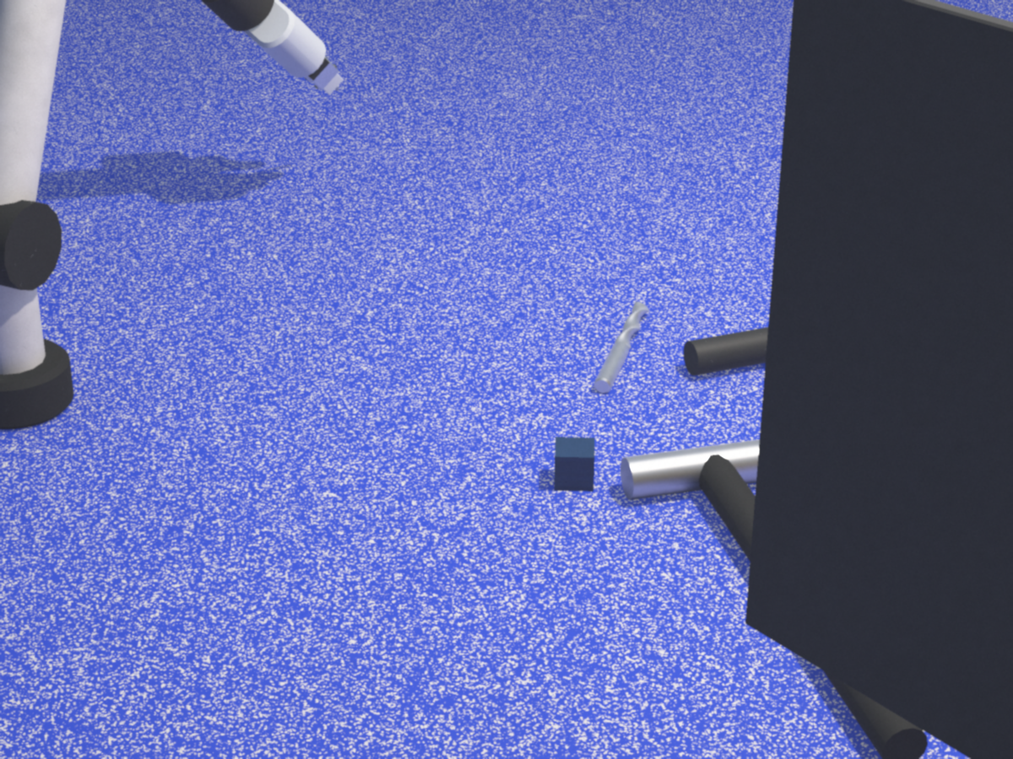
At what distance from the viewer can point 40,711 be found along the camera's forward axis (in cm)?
99.8

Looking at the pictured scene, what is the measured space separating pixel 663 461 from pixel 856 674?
12.72 inches

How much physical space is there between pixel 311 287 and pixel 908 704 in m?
0.719

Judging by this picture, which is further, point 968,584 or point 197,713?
point 197,713

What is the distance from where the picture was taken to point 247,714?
0.996m

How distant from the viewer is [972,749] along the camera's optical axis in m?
0.829

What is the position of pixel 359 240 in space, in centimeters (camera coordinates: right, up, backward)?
(-11.8, 11.2, -152.9)

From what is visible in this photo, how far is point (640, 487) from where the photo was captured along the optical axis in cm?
117.1

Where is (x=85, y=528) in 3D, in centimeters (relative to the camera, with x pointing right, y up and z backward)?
(-25.5, -9.0, -115.3)

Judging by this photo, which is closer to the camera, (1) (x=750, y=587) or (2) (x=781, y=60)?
(1) (x=750, y=587)

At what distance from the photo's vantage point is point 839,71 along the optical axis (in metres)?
0.766

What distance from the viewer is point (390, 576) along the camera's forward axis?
43.67 inches

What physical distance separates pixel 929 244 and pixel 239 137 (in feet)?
3.499

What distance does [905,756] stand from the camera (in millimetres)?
956

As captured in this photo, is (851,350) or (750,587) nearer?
(851,350)

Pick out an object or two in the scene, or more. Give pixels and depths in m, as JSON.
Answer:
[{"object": "block", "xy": [574, 464], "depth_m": 1.184}]

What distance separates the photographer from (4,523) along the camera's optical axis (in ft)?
3.799

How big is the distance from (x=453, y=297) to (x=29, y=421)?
0.342 metres
